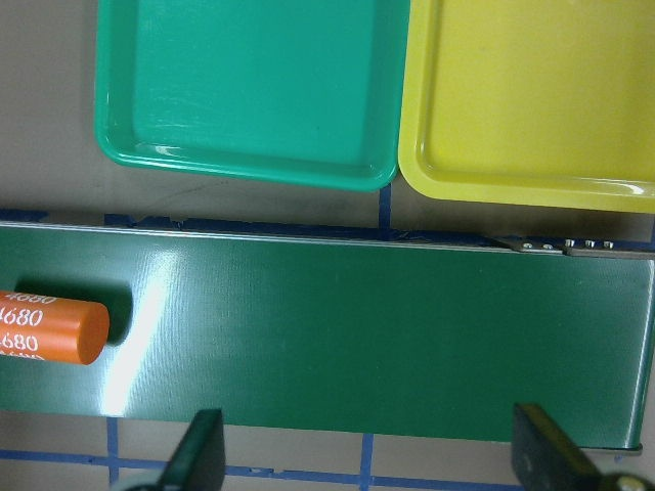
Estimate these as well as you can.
> For alignment with the orange cylinder, is a rightward move of the end effector required?
No
> how far do the fingers have to go forward to get to the orange cylinder
I need it in cm. A rough figure will do. Write numbers in words.
Seventeen centimetres
